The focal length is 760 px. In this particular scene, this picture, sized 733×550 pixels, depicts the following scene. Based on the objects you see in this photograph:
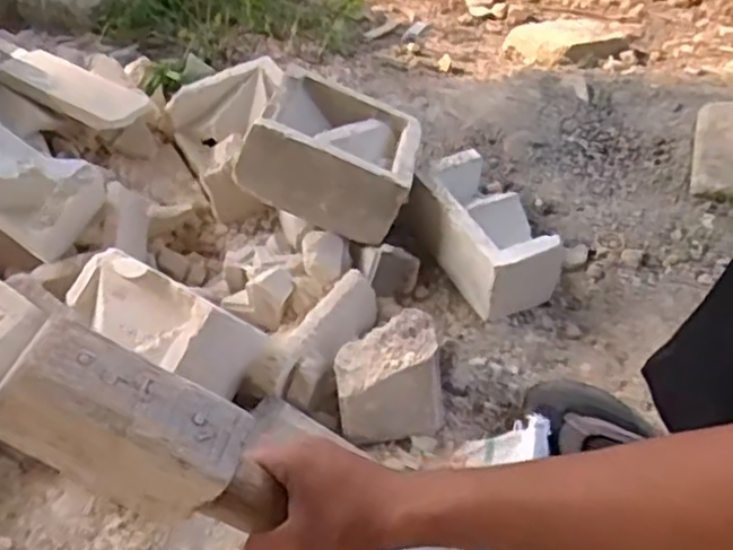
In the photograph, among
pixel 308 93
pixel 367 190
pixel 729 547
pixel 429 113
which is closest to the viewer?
pixel 729 547

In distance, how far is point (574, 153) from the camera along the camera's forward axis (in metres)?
1.126

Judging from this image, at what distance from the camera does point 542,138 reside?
114.1 centimetres

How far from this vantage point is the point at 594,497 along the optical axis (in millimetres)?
419

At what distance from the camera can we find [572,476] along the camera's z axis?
0.434 m

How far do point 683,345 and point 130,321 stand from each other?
0.548 meters

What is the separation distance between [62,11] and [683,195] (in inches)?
44.49

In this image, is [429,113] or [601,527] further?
[429,113]

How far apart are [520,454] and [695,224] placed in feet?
1.413

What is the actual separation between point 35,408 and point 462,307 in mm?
588

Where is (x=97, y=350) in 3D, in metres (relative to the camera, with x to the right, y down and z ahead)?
(-0.155, 0.043, 0.443)

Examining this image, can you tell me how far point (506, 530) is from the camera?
43.8 cm

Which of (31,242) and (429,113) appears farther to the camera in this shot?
(429,113)

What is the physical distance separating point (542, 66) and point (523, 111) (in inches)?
14.79

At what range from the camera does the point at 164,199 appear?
1.075m

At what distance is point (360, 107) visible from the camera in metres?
1.016

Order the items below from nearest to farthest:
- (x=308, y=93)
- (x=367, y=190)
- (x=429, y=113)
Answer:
(x=367, y=190)
(x=308, y=93)
(x=429, y=113)

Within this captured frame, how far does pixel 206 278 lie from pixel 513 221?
0.404 metres

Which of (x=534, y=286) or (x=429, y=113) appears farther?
(x=429, y=113)

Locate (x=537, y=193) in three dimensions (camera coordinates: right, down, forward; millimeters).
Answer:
(238, -114, 1044)

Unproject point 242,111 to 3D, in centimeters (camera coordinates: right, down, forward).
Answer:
(-18.9, -25.0, 114.1)

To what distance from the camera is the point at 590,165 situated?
1103mm

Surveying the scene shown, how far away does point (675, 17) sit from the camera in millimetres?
1803
